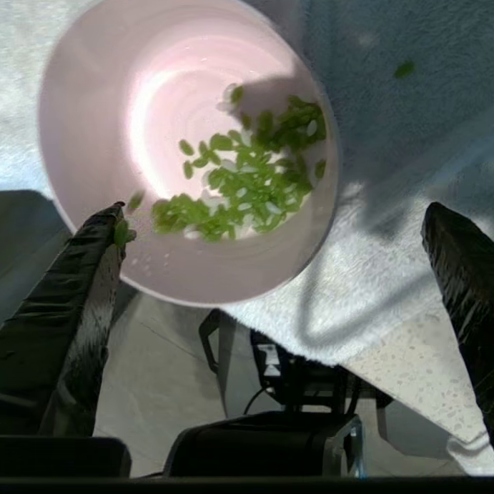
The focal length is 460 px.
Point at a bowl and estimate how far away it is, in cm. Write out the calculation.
Pixel: (167, 41)
Edge pixels: (70, 27), (310, 260)
Size in the image = √((310 − 70)² + (260 − 27)²) = 334 px
Actual size ≈ 12.9 cm
Depth = focal length × actual size ÷ size in the image = 460 × 12.9 ÷ 334 = 17.8 cm
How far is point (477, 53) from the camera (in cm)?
16.4
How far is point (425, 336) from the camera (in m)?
0.233
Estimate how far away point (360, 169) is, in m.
0.193
